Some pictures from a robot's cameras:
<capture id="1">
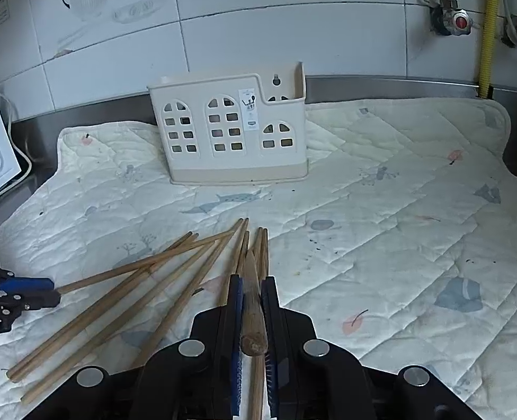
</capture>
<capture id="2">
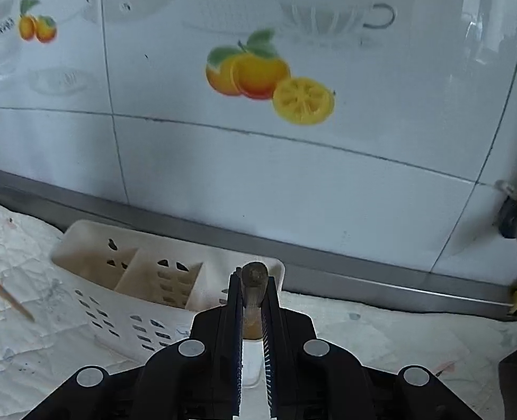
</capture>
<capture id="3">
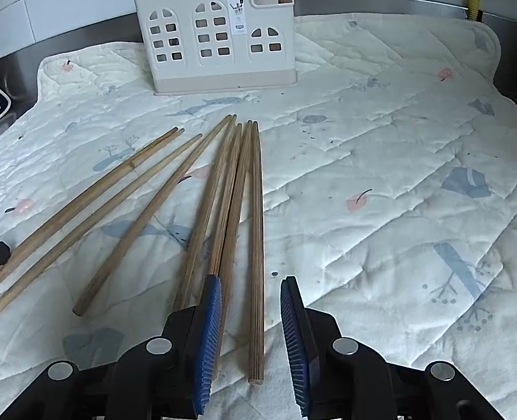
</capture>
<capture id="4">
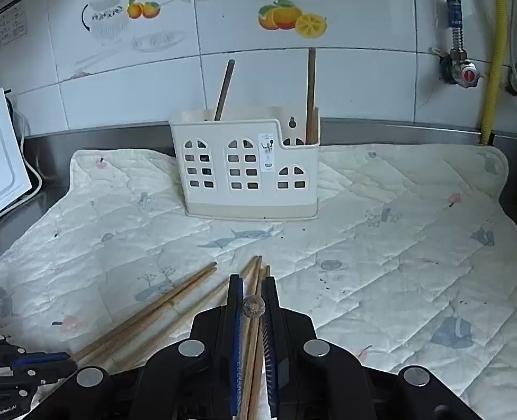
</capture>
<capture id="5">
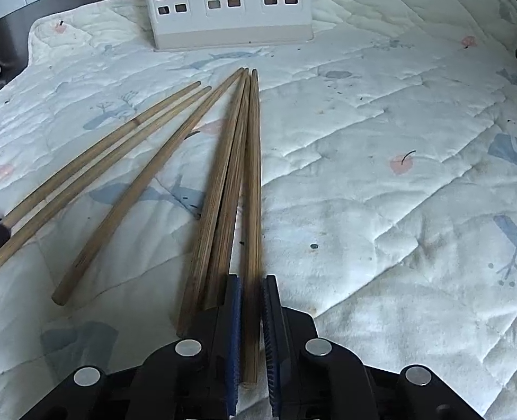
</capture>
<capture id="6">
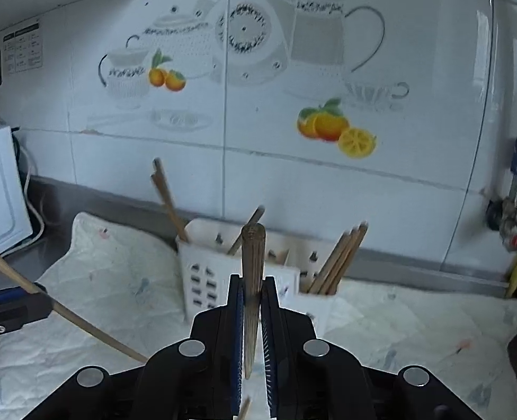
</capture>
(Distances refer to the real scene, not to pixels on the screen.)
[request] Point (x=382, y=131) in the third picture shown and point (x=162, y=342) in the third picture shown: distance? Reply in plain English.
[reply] Best guess: 0.273 m.
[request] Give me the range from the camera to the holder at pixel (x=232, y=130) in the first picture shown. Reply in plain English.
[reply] It's roughly 0.385 m from the lens.
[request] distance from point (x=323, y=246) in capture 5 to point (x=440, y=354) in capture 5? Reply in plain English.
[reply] About 0.068 m, straight-line.
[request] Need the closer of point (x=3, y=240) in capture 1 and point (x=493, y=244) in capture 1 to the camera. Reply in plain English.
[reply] Pretty sure it's point (x=493, y=244) in capture 1.
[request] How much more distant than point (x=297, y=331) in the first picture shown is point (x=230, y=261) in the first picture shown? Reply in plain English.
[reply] 0.208 m farther.
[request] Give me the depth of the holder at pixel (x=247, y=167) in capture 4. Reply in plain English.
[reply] Approximately 0.414 m.
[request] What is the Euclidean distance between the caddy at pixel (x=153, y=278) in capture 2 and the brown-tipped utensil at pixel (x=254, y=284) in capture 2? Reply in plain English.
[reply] About 0.208 m, straight-line.
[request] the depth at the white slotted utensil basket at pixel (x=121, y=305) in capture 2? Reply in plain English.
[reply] It's 0.228 m away.
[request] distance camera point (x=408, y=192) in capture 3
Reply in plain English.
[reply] Roughly 0.218 m from the viewpoint.
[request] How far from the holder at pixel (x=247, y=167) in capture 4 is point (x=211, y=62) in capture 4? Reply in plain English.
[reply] The distance is about 0.194 m.
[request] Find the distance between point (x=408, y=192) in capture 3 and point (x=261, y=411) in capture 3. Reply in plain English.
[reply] Straight line: 0.174 m.
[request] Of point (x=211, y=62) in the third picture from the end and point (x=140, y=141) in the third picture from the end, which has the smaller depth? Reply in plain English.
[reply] Point (x=211, y=62) in the third picture from the end sits closer.
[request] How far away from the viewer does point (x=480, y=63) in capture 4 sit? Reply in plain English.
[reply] Somewhere near 0.367 m.
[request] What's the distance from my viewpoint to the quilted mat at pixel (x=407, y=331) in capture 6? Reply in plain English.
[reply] Somewhere near 0.410 m.
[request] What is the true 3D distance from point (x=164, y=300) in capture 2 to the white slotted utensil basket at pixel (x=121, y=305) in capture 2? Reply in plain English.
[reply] approx 0.087 m
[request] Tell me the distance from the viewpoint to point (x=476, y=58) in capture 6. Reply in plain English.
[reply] Close to 0.285 m.
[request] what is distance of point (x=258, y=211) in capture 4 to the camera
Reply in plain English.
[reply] 0.445 m from the camera.
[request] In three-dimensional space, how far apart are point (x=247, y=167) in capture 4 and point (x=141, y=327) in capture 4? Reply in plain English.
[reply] Close to 0.233 m.
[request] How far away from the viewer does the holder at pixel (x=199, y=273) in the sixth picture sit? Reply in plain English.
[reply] It's about 0.381 m away.
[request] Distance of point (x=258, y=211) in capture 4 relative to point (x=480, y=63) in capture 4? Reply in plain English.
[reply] Looks like 0.405 m.
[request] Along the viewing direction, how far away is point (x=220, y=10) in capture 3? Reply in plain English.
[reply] Roughly 0.320 m from the viewpoint.
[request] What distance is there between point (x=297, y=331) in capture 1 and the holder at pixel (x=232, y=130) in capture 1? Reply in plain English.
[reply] 0.325 m or so.
